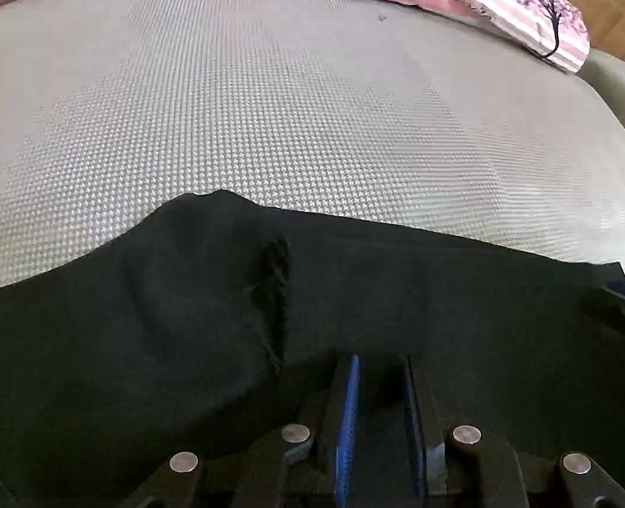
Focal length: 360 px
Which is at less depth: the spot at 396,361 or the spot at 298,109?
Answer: the spot at 396,361
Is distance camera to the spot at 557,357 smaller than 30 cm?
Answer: yes
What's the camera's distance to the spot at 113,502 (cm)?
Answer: 8.5 cm
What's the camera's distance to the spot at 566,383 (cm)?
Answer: 14.3 cm
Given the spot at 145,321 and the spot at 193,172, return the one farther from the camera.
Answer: the spot at 193,172
